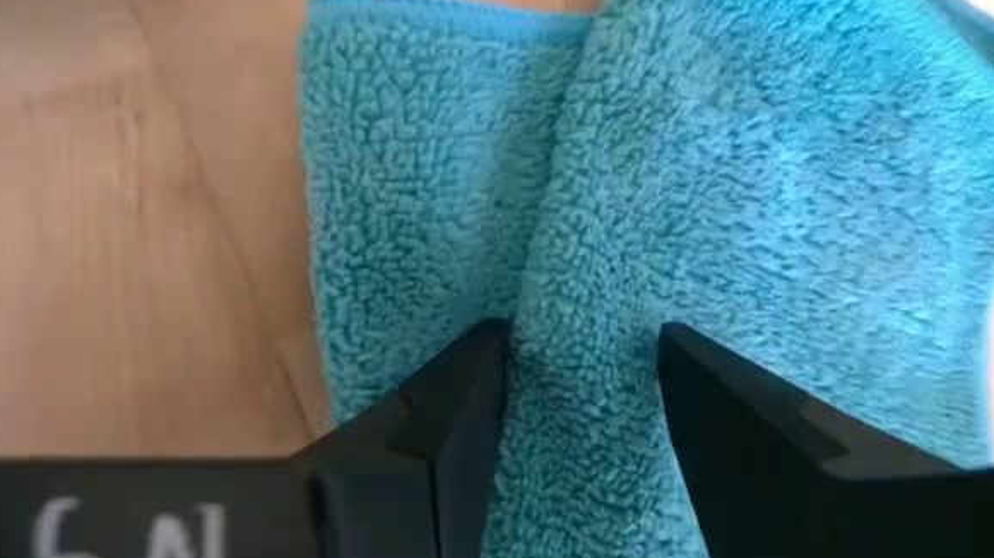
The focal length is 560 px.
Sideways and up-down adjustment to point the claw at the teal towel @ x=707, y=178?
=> 2.5cm right, 3.1cm up
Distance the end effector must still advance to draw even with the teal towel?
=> About 1.8cm
